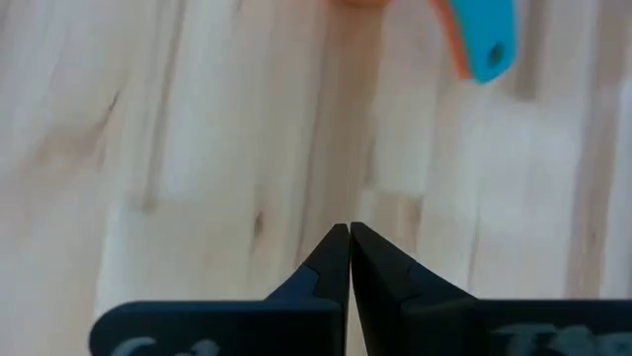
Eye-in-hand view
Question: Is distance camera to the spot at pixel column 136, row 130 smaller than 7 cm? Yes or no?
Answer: No.

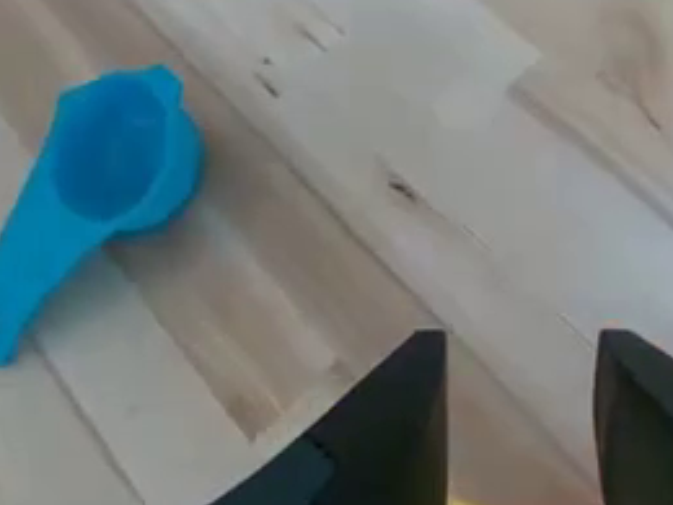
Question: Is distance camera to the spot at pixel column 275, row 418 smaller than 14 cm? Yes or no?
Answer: No.

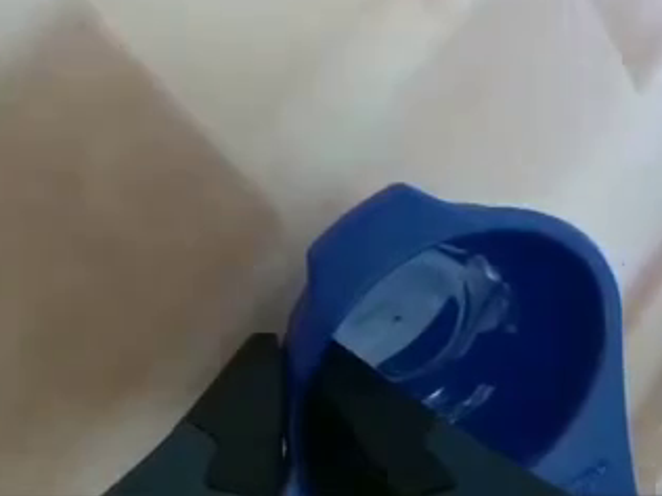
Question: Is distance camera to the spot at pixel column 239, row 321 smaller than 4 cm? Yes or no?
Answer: No.

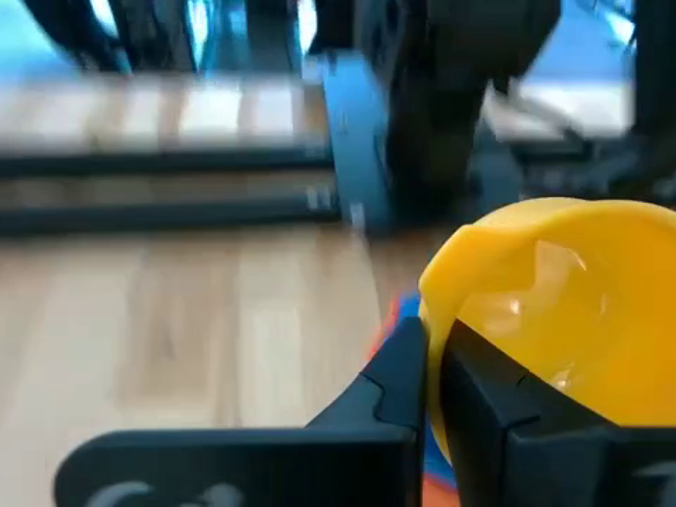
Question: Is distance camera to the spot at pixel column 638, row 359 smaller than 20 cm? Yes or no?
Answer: Yes.

